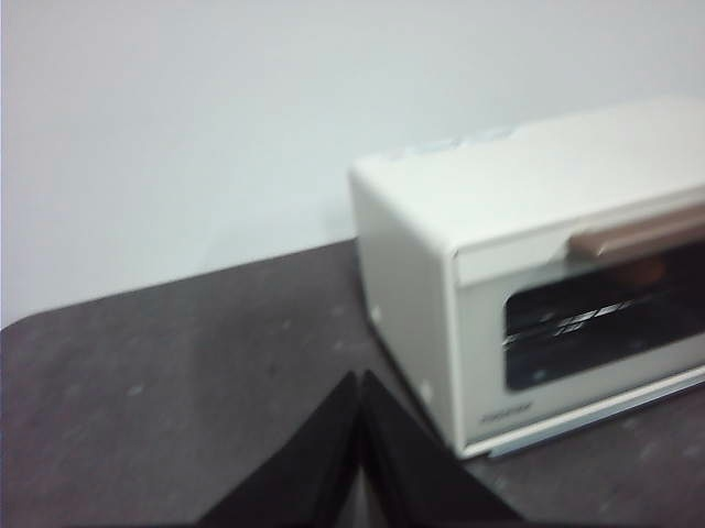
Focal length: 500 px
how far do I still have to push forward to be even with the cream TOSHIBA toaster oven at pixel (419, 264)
20 centimeters
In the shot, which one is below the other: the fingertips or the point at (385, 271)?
The fingertips
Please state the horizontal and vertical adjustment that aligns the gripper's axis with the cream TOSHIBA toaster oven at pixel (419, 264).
Right: 4 centimeters; down: 4 centimeters
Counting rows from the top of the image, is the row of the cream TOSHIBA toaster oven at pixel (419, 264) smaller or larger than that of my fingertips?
Smaller
